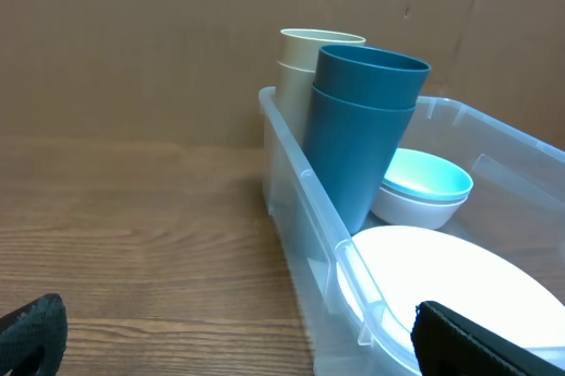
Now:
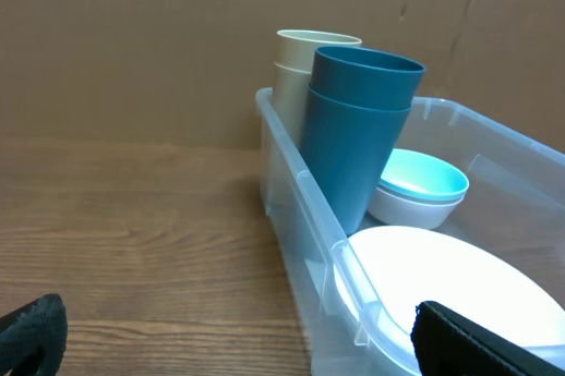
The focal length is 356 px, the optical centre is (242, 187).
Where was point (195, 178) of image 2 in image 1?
[198, 177]
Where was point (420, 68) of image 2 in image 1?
[425, 67]
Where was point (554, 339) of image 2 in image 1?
[559, 341]
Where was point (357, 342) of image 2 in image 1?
[360, 342]
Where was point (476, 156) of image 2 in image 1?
[480, 156]
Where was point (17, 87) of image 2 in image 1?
[21, 86]
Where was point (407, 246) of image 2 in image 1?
[410, 246]
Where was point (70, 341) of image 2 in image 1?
[73, 340]
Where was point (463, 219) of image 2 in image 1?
[466, 219]
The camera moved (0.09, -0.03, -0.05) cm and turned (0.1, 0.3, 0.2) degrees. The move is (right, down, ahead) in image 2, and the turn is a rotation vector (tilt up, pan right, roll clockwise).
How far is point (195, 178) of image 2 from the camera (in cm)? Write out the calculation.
Same point in image 1: (198, 177)
Lens distortion: small
Corrected for the turn = (198, 177) rotated by (-0.1, -0.3, -0.2) degrees = (196, 178)
Shift in x = 196 − 195 = 1 px, too small to triangulate
Estimated depth ≈ 51.1 cm
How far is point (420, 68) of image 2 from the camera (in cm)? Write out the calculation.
Same point in image 1: (425, 67)
Lens distortion: small
Corrected for the turn = (425, 67) rotated by (-0.1, -0.3, -0.2) degrees = (422, 67)
Shift in x = 422 − 420 = 2 px, too small to triangulate
Estimated depth ≈ 28.3 cm
